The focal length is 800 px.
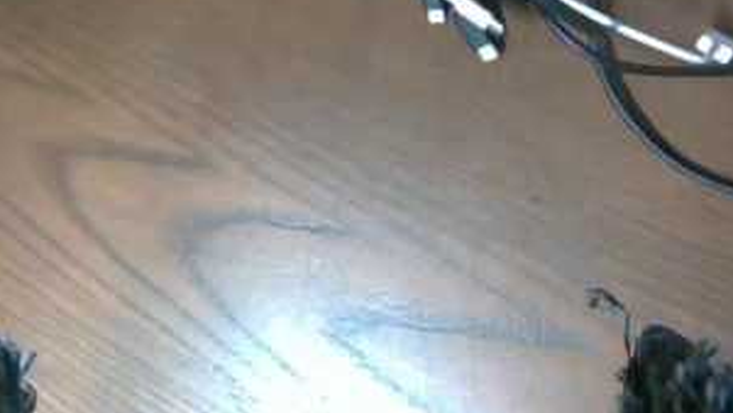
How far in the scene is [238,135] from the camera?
41.3cm

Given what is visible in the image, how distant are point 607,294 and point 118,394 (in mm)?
257

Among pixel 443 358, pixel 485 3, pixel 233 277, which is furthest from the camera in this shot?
pixel 233 277

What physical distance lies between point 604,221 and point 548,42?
85 millimetres

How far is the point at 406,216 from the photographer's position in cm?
38.8

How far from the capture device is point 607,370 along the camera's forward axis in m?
0.36

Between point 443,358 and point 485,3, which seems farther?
point 443,358

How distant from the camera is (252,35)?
0.41m

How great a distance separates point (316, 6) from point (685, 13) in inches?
6.83

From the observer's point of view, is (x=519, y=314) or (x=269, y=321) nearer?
(x=519, y=314)

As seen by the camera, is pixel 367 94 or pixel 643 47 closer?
pixel 643 47

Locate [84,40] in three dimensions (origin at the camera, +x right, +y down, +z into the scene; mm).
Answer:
(-163, -96, 439)

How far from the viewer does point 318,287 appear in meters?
0.40

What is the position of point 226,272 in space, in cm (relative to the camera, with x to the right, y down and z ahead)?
(-7.4, 3.4, 41.4)

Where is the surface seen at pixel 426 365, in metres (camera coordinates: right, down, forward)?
(0.027, 0.074, 0.385)

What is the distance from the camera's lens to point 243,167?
0.41 metres

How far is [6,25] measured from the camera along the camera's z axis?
1.494 ft

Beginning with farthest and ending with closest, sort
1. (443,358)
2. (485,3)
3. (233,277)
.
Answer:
(233,277) → (443,358) → (485,3)

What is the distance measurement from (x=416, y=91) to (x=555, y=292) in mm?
113

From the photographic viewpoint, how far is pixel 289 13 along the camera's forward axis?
40.5 cm

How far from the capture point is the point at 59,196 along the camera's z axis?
17.46 inches

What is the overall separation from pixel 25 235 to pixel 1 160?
0.05 m
